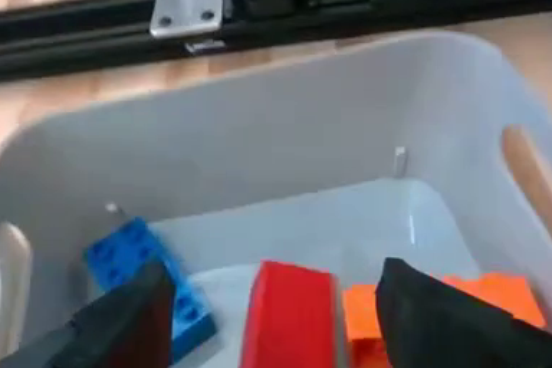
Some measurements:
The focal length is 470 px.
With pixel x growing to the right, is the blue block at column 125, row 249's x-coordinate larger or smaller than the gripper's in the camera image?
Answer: smaller
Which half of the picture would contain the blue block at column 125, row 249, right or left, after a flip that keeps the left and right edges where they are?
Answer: left
